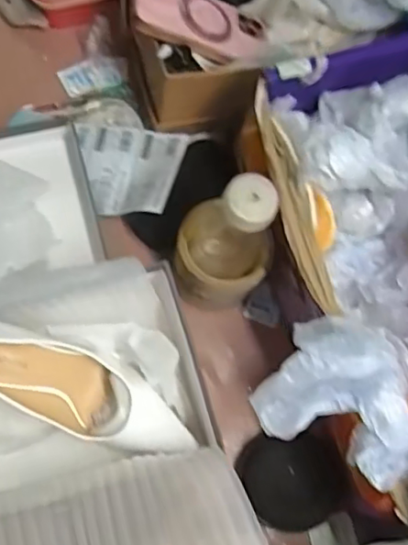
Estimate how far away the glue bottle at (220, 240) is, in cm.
51.0
